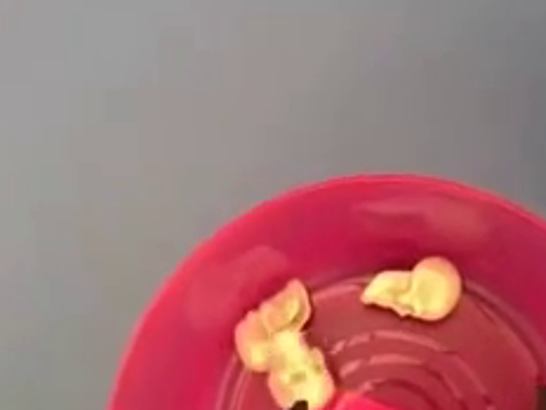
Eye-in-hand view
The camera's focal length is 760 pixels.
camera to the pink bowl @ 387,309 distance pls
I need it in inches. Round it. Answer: 8 inches
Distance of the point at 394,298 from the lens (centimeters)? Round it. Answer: 19 centimeters
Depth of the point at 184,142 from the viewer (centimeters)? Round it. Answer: 22 centimeters
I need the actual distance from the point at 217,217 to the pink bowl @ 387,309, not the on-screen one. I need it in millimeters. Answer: 54 millimeters
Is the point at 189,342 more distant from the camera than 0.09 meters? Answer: Yes
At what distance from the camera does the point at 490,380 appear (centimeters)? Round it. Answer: 19 centimeters
